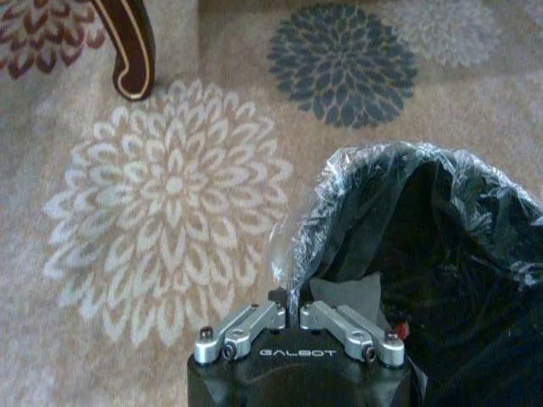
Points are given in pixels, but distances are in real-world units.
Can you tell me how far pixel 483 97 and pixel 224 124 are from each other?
2.001 ft

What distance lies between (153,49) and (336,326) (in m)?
0.592

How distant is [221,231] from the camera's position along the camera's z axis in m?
0.487

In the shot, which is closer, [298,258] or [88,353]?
[298,258]

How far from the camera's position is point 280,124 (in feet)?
1.947

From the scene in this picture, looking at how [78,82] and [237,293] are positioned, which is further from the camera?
[78,82]

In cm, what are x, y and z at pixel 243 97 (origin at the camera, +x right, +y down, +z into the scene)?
(-7.0, -18.2, 62.2)

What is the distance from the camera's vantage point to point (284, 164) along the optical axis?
551mm

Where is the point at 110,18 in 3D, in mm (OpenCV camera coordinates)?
(-293, -250, 489)

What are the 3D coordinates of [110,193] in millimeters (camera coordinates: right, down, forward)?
(-305, -15, 509)

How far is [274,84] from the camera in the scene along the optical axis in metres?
0.643

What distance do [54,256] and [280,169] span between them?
1.335ft

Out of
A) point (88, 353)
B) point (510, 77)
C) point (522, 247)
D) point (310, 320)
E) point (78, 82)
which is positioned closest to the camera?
point (310, 320)

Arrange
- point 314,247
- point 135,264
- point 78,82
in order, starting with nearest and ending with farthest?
point 314,247
point 135,264
point 78,82

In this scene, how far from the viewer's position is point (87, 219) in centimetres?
48.6

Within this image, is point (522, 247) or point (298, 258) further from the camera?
point (522, 247)

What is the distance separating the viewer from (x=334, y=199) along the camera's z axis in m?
0.192

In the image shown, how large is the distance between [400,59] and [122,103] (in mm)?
667

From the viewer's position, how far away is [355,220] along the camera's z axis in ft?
0.725

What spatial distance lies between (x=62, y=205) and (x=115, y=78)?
0.721 feet

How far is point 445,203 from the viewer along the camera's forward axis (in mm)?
217

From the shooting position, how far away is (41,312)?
0.421 m

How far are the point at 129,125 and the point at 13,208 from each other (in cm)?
22.3
